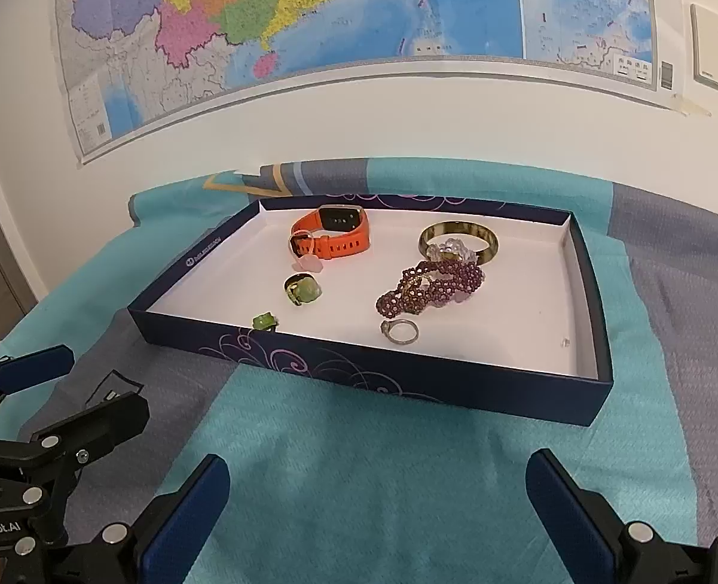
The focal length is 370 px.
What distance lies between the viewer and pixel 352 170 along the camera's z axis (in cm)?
38.8

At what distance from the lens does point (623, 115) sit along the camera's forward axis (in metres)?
0.26

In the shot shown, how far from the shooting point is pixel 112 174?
55.6 centimetres

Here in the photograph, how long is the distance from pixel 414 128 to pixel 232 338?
28.5 cm

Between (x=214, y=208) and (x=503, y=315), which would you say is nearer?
(x=503, y=315)

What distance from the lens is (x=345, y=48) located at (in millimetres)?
329

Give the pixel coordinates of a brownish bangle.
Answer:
(458, 239)

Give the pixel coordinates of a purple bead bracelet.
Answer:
[431,288]

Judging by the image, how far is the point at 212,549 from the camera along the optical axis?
0.382 feet

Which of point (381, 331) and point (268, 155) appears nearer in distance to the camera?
point (381, 331)

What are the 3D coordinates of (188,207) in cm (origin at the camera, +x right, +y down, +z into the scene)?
(-25.0, -13.2, 49.4)

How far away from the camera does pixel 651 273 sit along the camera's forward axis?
224 millimetres

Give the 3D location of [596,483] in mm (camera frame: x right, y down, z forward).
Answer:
(101, 76, 115)

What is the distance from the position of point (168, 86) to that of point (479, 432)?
0.56m

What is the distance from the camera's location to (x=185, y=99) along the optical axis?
424mm

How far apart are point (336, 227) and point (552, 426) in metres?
0.25

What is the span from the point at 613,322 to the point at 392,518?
18.1 cm

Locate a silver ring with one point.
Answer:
(401,331)

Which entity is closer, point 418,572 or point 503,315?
point 418,572

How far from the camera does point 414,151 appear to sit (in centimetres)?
37.0

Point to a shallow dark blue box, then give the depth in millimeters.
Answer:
[374,375], 169 millimeters

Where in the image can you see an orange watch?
(334, 233)
